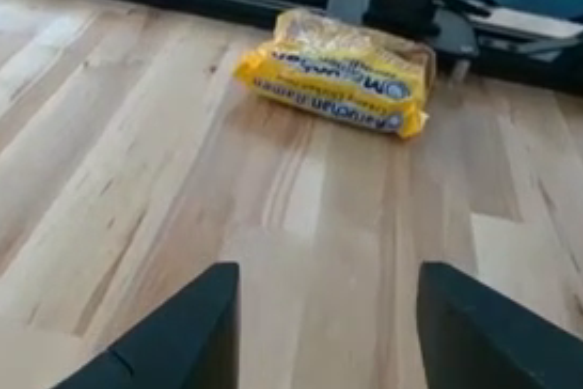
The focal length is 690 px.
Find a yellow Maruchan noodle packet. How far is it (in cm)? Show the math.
Location: (349, 73)
Edge pixels: (260, 47), (426, 95)
Span in the image = sqrt((426 - 260)^2 + (95 - 47)^2) = 173 px
True span ≈ 11.6 cm
Depth = focal length * true span / span in the image = 690 * 11.6 / 173 = 46.3 cm
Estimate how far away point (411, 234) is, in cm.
38.3
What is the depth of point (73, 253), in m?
0.328
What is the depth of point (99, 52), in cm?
50.3
